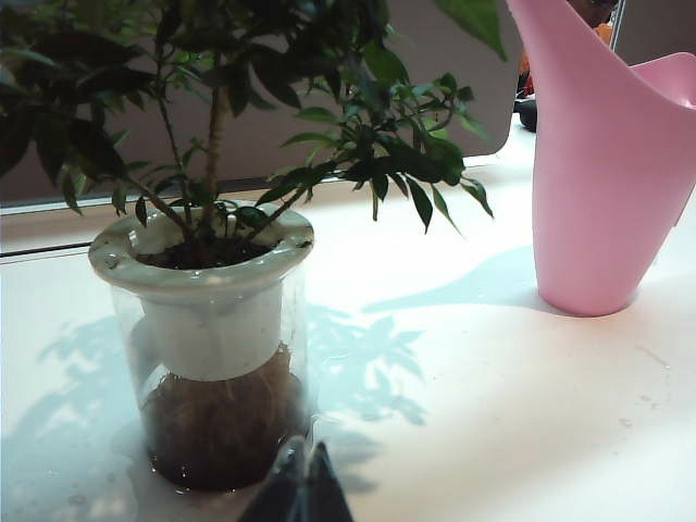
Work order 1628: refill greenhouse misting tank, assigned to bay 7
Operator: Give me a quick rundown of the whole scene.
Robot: A leafy green plant sits in a clear container with a white insert, with its soil and roots visible below. To its right on the white tabletop is a pink watering can, and a grey panel stands behind the plant. Dark gripper tips show at the bottom edge, and there are some water drops on the table.
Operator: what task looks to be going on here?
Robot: Probably watering the plant
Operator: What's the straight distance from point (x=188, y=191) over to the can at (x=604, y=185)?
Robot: 30.2 cm
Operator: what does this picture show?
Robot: A potted plant in a clear container and a pink watering can on a white table, with dark gripper tips at the bottom edge.
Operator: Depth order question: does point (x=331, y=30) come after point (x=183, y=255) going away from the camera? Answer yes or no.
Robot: No
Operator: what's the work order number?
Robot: 1628
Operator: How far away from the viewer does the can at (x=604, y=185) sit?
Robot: 37.4 cm
